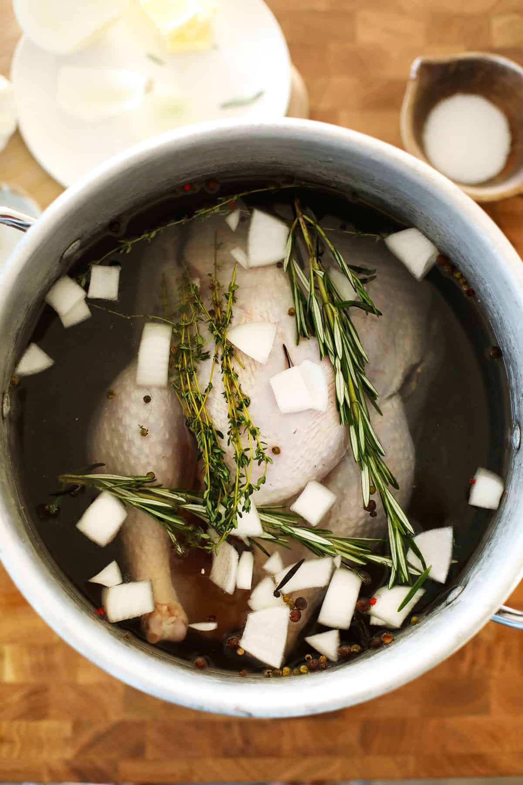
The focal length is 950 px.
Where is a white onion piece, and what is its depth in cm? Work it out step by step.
Position in the image: (99, 91)
Edge pixels: (56, 93), (144, 90)
Span in the image = sqrt((144 - 56)^2 + (93 - 90)^2) = 88 px
Physical span ≈ 5.3 cm
Distance = focal length * physical span / span in the image = 950 * 5.3 / 88 = 57.2 cm
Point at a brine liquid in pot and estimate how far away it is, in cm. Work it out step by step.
Position in the image: (421, 397)
Edge pixels: (17, 417), (503, 401)
Span in the image = sqrt((503 - 17)^2 + (417 - 401)^2) = 486 px
Physical span ≈ 26.7 cm
Distance = focal length * physical span / span in the image = 950 * 26.7 / 486 = 52.2 cm
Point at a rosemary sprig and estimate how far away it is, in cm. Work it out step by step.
Position in the image: (347, 366)
Edge pixels: (296, 199), (406, 582)
Span in the image = sqrt((406 - 296)^2 + (582 - 199)^2) = 398 px
Physical span ≈ 21.0 cm
Distance = focal length * physical span / span in the image = 950 * 21.0 / 398 = 50.1 cm
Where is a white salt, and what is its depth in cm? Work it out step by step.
Position in the image: (466, 138)
Edge pixels: (443, 99), (491, 176)
Span in the image = sqrt((491 - 443)^2 + (176 - 99)^2) = 91 px
Physical span ≈ 5.7 cm
Distance = focal length * physical span / span in the image = 950 * 5.7 / 91 = 59.5 cm
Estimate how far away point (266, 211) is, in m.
0.52
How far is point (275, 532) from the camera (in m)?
0.51
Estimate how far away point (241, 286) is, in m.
0.51
